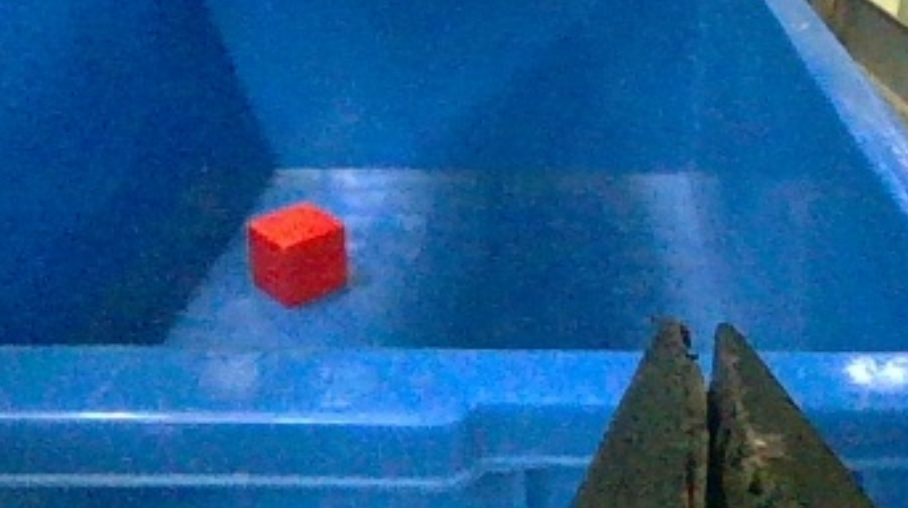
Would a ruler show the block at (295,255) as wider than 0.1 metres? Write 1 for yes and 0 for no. 0
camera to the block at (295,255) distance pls 0.52 metres
